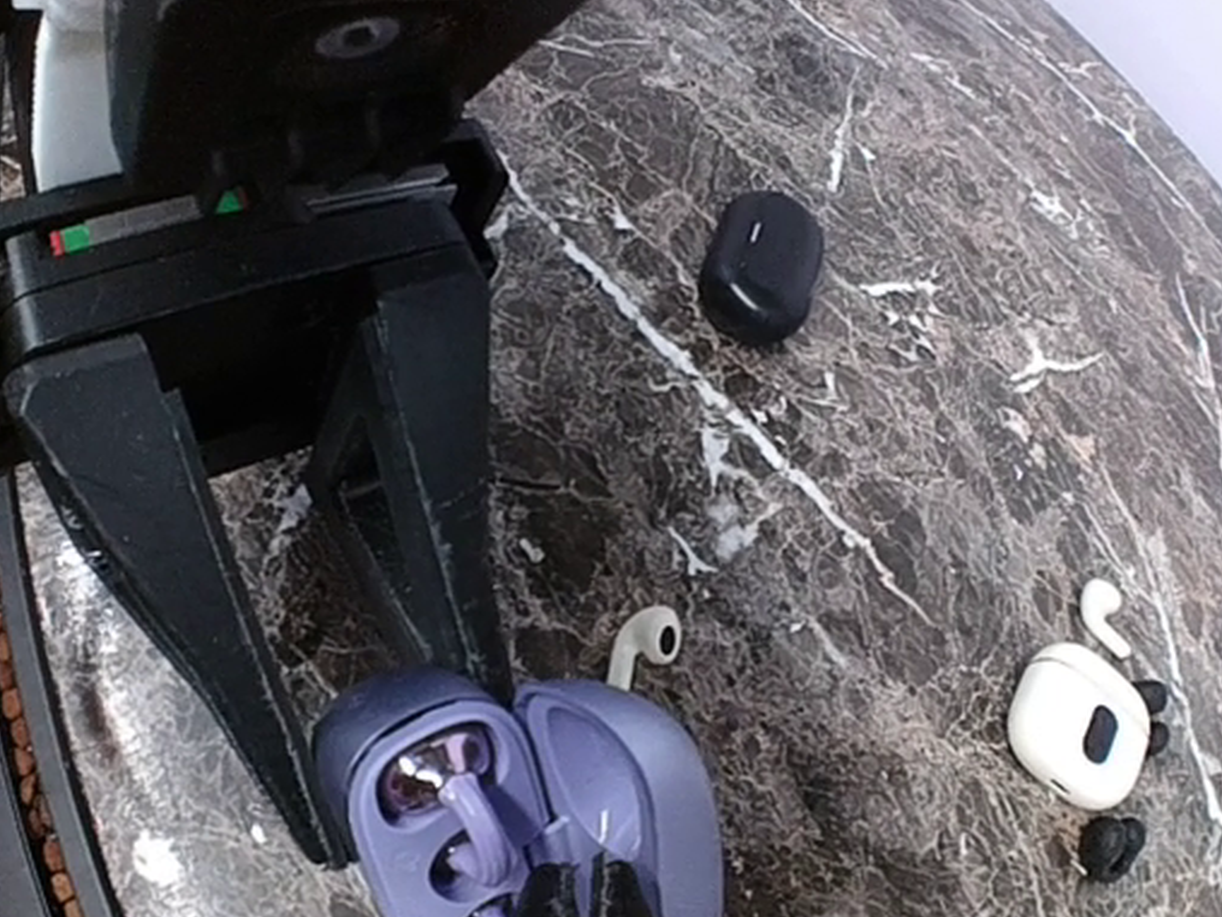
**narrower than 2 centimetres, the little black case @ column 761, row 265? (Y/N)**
N

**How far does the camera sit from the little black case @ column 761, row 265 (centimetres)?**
approx. 26.1 centimetres

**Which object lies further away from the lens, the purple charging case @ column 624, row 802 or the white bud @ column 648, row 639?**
the white bud

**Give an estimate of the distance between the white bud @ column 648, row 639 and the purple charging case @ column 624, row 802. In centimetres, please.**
approx. 10.9 centimetres

